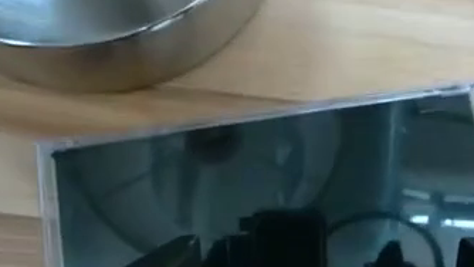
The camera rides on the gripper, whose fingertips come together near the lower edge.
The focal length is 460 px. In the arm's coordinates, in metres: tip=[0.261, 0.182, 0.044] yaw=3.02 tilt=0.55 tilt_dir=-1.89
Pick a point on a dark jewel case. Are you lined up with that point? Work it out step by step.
Dark jewel case: at (274, 222)
Going straight down, the gripper lands at: (307, 259)
Gap right in the picture: about -0.011 m
Gap up in the picture: about 0.012 m
Picture right, in the arm's axes = (cos(yaw), sin(yaw)) = (cos(3.02), sin(3.02)) = (-0.993, 0.121)
Picture up, in the arm's axes = (-sin(yaw), cos(yaw)) = (-0.121, -0.993)
Move = gap right * picture right + gap up * picture up = -0.011 * (-0.993, 0.121) + 0.012 * (-0.121, -0.993) = (0.009, -0.013) m
New position = tip + move = (0.261, 0.182) + (0.009, -0.013) = (0.270, 0.169) m
Distance to move = sqrt(0.009^2 + (-0.013)^2) = 0.016 m
Lined up (within 0.02 m)? 0.016 < 0.02, so yes
